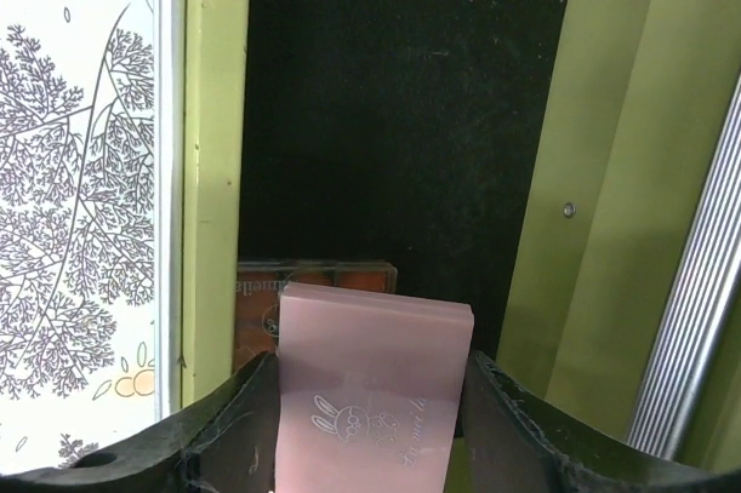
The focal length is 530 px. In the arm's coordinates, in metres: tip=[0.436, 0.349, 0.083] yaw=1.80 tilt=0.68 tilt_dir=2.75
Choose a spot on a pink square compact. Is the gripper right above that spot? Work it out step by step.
Pink square compact: pixel (370, 406)
Spot straight below the gripper: (370, 361)
Offset right in the image ≈ -0.007 m
Offset up in the image ≈ -0.007 m
Image right, in the arm's axes = (cos(yaw), sin(yaw)) = (cos(1.80), sin(1.80)) = (-0.227, 0.974)
Image up, in the arm's axes = (-sin(yaw), cos(yaw)) = (-0.974, -0.227)
Move = offset right * image right + offset up * image up = -0.007 * (-0.227, 0.974) + (-0.007) * (-0.974, -0.227) = (0.008, -0.005) m
Target = tip + move = (0.436, 0.349) + (0.008, -0.005) = (0.444, 0.344) m
Distance to move = sqrt(0.008^2 + (-0.005)^2) = 0.009 m
Lined up (within 0.02 m)? 0.009 < 0.02, so yes
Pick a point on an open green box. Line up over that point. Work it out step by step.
Open green box: pixel (212, 182)
Spot straight below the gripper: (370, 361)
Offset right in the image ≈ -0.038 m
Offset up in the image ≈ 0.052 m
Image right, in the arm's axes = (cos(yaw), sin(yaw)) = (cos(1.80), sin(1.80)) = (-0.227, 0.974)
Image up, in the arm's axes = (-sin(yaw), cos(yaw)) = (-0.974, -0.227)
Move = offset right * image right + offset up * image up = -0.038 * (-0.227, 0.974) + 0.052 * (-0.974, -0.227) = (-0.042, -0.049) m
Target = tip + move = (0.436, 0.349) + (-0.042, -0.049) = (0.394, 0.300) m
Distance to move = sqrt((-0.042)^2 + (-0.049)^2) = 0.065 m
Lined up before the move (within 0.02 m)? 0.065 >= 0.02, so no
